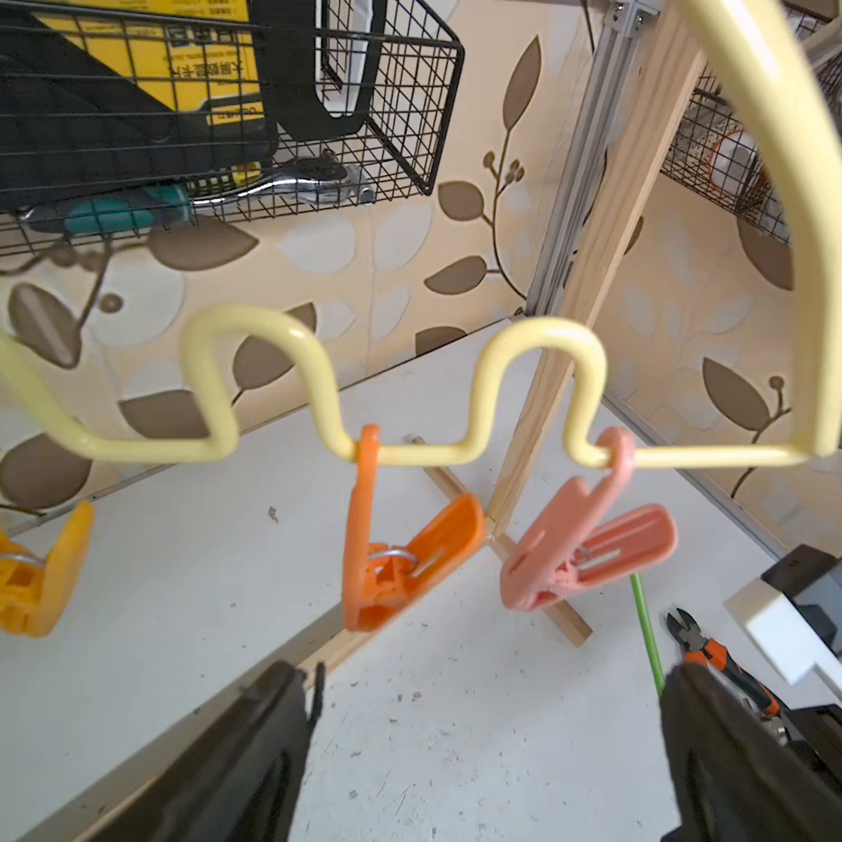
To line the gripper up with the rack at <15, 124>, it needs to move 169 millimeters left.
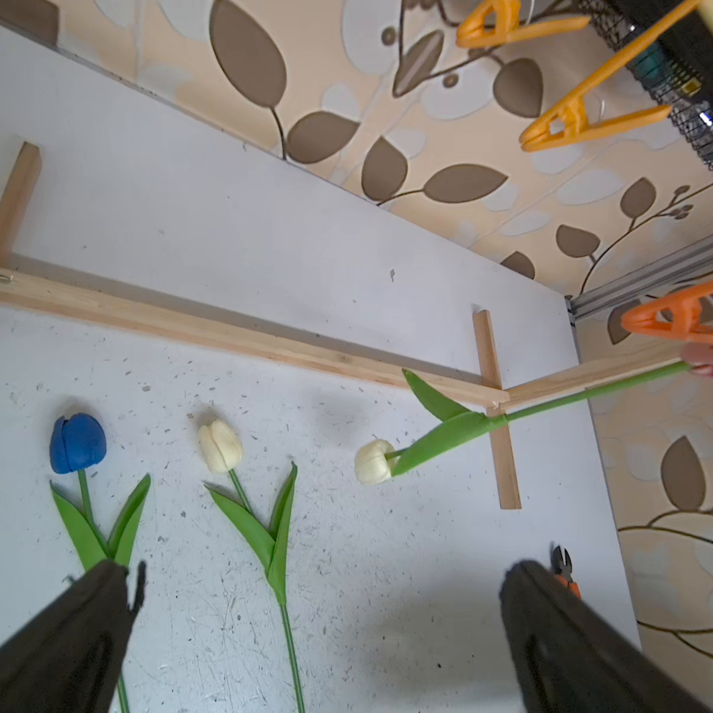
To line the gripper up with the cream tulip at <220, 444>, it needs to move 86 millimeters left.
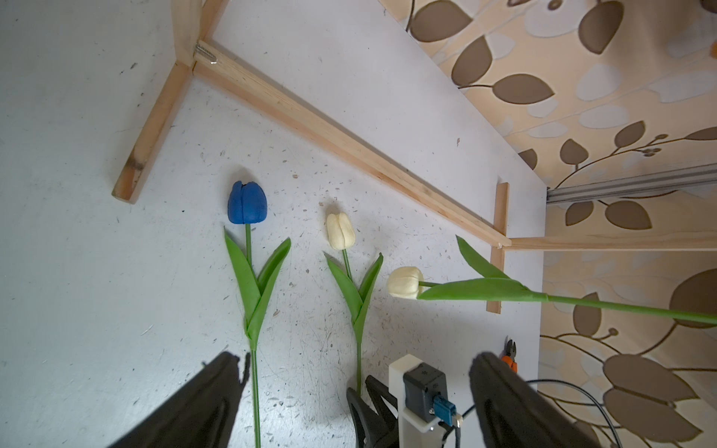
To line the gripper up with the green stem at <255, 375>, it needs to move 106 millimeters left.
